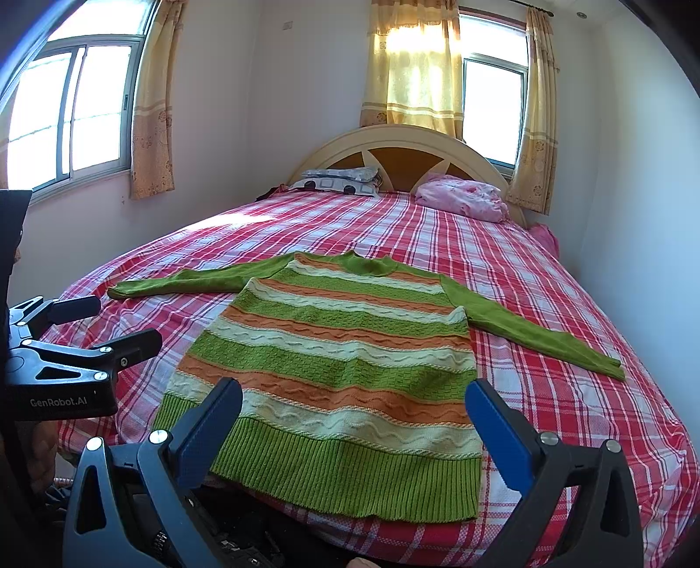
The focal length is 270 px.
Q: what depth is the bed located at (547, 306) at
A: 0.513 m
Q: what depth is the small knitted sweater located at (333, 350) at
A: 0.347 m
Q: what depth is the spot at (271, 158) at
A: 2.041 m
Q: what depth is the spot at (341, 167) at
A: 1.911 m
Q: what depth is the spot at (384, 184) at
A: 1.877 m
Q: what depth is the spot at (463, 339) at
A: 0.371 m
